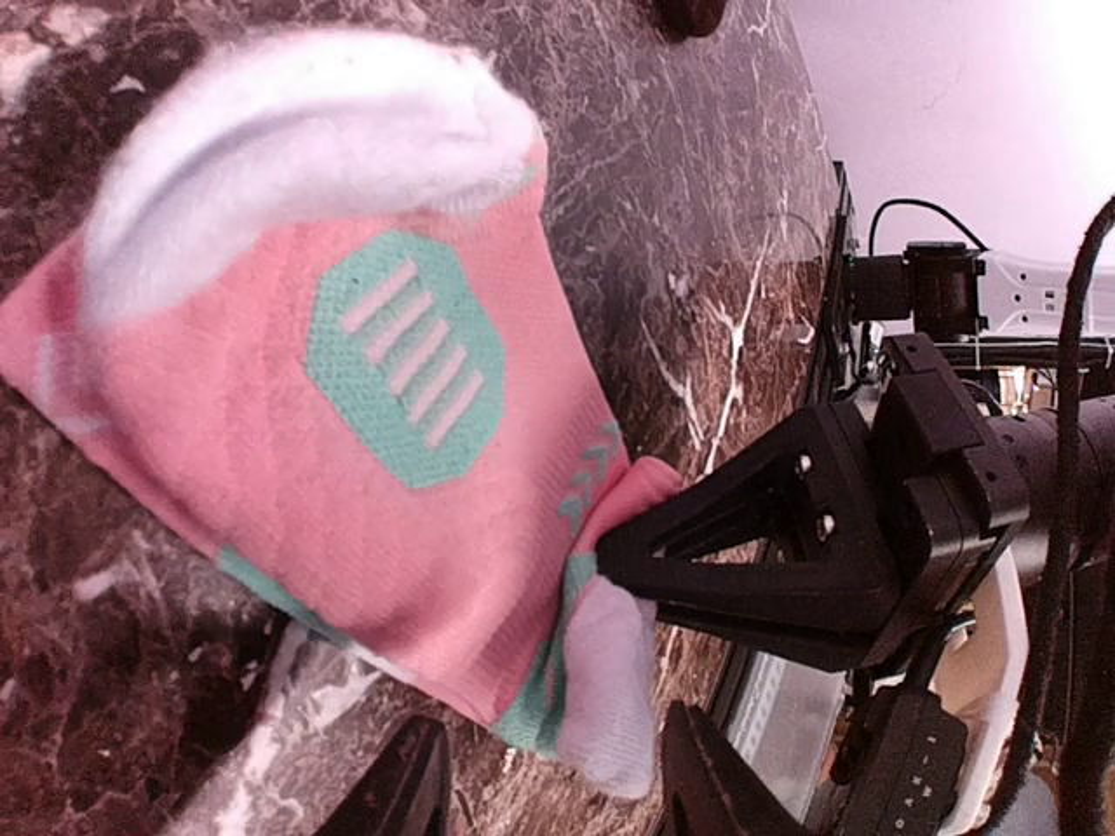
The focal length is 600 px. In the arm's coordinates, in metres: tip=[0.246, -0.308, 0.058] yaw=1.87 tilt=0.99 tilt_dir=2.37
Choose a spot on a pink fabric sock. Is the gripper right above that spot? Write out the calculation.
Pink fabric sock: at (300, 330)
Going straight down, the gripper lands at: (401, 672)
Offset right in the image ≈ -0.021 m
Offset up in the image ≈ 0.067 m
Image right, in the arm's axes = (cos(yaw), sin(yaw)) = (cos(1.87), sin(1.87)) = (-0.295, 0.956)
Image up, in the arm's axes = (-sin(yaw), cos(yaw)) = (-0.956, -0.295)
Move = offset right · image right + offset up · image up = -0.021 · (-0.295, 0.956) + 0.067 · (-0.956, -0.295) = (-0.058, -0.040) m
New position = tip + move = (0.246, -0.308) + (-0.058, -0.040) = (0.188, -0.348) m
Length of the move = √((-0.058)² + (-0.040)²) = 0.070 m
Lined up (within 0.02 m)? 0.070 ≥ 0.02, so no
